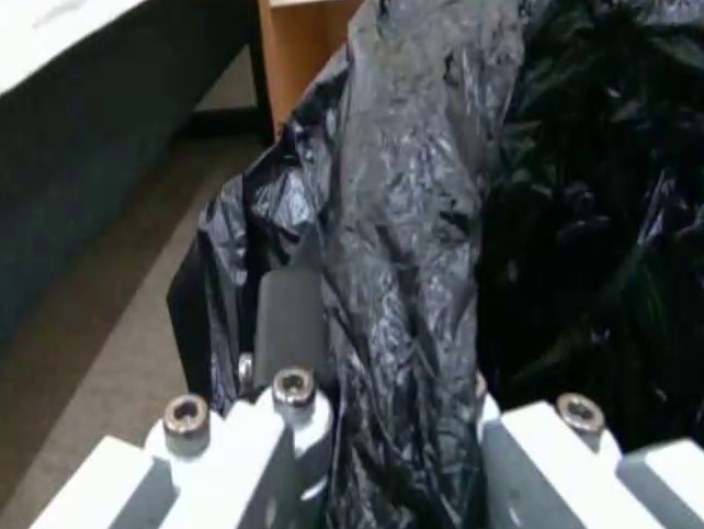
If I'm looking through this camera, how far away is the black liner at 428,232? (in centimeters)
10.1 centimeters.
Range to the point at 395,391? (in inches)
3.7 inches.
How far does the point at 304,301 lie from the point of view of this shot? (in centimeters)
11.4 centimeters.
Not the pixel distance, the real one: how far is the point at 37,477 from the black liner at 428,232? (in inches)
23.1 inches.
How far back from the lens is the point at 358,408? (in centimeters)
9.5 centimeters.
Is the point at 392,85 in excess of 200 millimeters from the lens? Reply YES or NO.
NO.
